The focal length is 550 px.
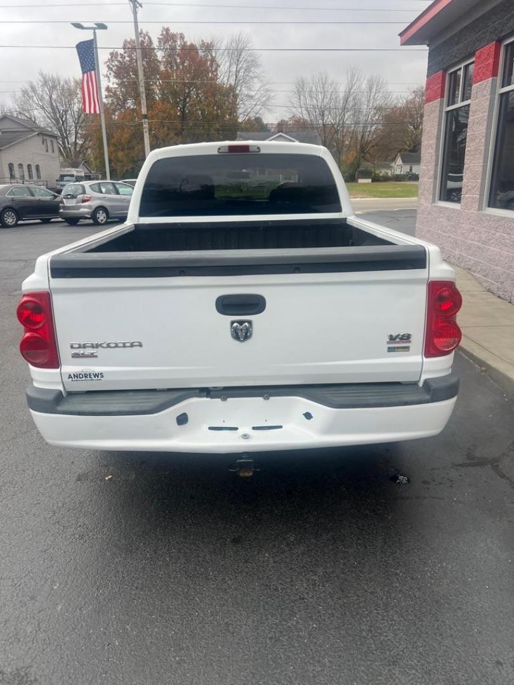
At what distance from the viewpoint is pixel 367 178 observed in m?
64.3

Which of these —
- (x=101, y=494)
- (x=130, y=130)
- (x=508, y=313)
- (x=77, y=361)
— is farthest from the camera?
(x=130, y=130)

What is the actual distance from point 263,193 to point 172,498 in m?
2.60

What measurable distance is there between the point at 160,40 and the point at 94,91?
28.2 m

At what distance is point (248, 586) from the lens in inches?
104

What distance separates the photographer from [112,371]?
8.98 ft

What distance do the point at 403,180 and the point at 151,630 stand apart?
74.9 meters

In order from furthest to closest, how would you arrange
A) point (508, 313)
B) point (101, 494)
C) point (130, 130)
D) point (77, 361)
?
point (130, 130), point (508, 313), point (101, 494), point (77, 361)

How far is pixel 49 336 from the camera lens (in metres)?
2.67

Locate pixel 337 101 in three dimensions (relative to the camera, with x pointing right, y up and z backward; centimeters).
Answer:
(948, 2830, -6456)

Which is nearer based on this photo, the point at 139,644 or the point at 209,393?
the point at 139,644

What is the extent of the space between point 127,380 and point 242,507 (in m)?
1.10

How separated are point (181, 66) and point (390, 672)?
54.7 meters

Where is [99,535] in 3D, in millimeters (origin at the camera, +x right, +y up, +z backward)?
(-864, -1063, -3031)

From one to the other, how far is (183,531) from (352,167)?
68390 millimetres

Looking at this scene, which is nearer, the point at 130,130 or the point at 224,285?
the point at 224,285

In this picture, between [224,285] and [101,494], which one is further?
[101,494]

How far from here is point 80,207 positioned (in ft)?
68.7

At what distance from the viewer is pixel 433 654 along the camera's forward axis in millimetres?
2221

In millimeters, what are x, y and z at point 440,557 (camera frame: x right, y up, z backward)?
(926, -1087, -2787)

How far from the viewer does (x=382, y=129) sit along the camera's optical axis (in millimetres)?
70688

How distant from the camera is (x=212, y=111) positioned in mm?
51031

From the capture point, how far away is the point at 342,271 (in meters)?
2.61
